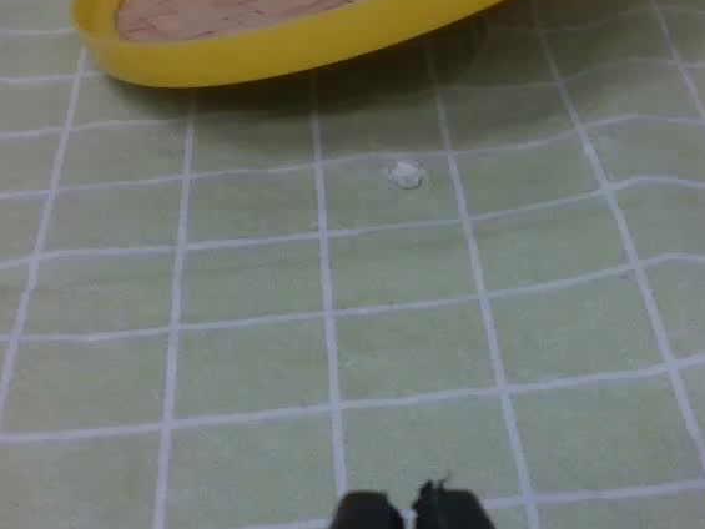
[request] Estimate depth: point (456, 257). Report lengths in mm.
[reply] About 358 millimetres.
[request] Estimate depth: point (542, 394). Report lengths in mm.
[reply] About 311 millimetres.
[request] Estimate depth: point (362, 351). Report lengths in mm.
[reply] About 330 millimetres.
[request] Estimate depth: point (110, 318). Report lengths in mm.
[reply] About 349 millimetres.
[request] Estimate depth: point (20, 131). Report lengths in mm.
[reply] About 433 millimetres.
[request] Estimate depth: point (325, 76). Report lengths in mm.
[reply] About 446 millimetres.
